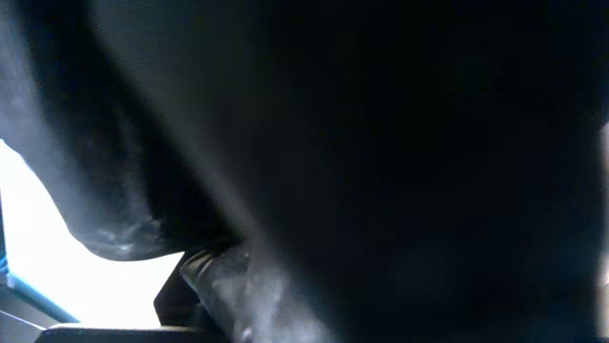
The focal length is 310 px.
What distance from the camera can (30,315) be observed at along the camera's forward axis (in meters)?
0.291

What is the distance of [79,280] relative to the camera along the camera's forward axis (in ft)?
0.907

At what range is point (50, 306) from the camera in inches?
11.58

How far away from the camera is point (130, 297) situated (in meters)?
0.268

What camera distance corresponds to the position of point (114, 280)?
0.874 ft

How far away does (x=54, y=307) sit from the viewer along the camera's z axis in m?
0.295

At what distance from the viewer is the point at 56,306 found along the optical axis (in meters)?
0.295
